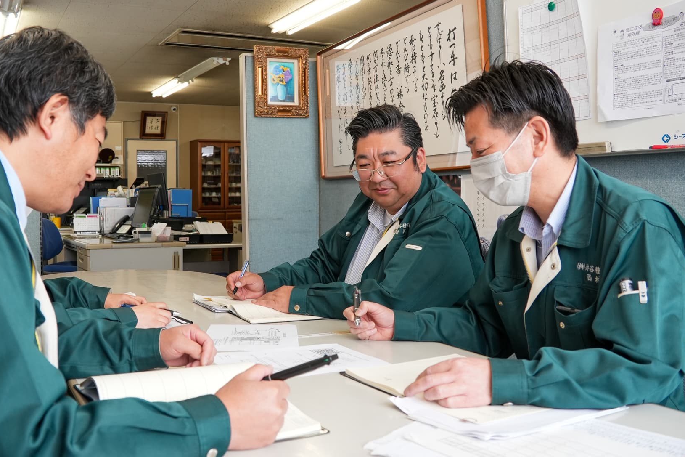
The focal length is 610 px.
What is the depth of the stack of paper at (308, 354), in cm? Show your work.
Edges: (215, 358), (386, 362)
Physical span across the line of sight ≈ 37.3 cm
Apparent span = √((386 - 215)² + (362 - 358)²) = 171 px
Depth = focal length × physical span / apparent span = 610 × 37.3 / 171 = 133.1 cm
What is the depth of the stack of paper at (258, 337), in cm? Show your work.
Edges: (209, 335), (298, 334)
Physical span across the line of sight ≈ 22.4 cm
Apparent span = √((298 - 209)² + (335 - 334)²) = 89 px
Depth = focal length × physical span / apparent span = 610 × 22.4 / 89 = 153.5 cm
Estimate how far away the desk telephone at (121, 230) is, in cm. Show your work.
Edges: (104, 235), (132, 235)
Physical span across the line of sight ≈ 25.3 cm
Apparent span = 132 - 104 = 28 px
Depth = focal length × physical span / apparent span = 610 × 25.3 / 28 = 551.2 cm
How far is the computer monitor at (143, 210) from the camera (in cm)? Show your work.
Edges: (150, 186), (139, 227)
Physical span across the line of sight ≈ 38.9 cm
Apparent span = √((150 - 139)² + (227 - 186)²) = 42 px
Depth = focal length × physical span / apparent span = 610 × 38.9 / 42 = 565.0 cm
